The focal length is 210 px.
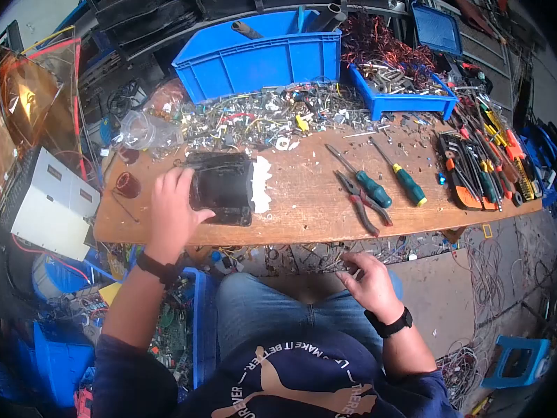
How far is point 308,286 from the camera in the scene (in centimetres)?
90.0

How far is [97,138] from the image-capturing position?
123.4 centimetres

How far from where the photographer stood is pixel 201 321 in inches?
25.40

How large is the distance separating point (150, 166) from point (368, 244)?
104.1 centimetres

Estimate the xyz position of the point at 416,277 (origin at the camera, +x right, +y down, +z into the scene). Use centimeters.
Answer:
(72.3, 35.6, 90.6)

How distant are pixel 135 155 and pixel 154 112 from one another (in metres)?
0.158

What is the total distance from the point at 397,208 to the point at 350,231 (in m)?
0.119

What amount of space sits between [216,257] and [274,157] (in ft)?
2.617

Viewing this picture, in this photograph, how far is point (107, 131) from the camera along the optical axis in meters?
1.222

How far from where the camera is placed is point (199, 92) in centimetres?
54.8

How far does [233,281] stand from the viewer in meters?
0.615

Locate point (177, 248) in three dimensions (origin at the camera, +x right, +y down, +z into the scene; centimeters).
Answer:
(-15.7, 6.1, 30.3)

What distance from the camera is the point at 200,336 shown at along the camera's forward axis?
619 millimetres

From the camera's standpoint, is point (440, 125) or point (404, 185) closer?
point (404, 185)

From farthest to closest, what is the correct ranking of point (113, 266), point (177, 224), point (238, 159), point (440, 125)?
point (113, 266)
point (440, 125)
point (238, 159)
point (177, 224)

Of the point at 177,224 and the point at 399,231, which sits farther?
the point at 399,231

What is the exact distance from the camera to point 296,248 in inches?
43.42

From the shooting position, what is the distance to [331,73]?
1.715 ft

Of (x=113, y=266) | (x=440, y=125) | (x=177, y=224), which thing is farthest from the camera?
(x=113, y=266)

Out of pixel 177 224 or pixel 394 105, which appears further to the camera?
pixel 394 105

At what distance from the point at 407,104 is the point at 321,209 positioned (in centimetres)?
37.9

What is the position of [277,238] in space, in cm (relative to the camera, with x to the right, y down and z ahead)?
(-0.2, 5.7, 40.8)

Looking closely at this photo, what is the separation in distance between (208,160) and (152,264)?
204 millimetres
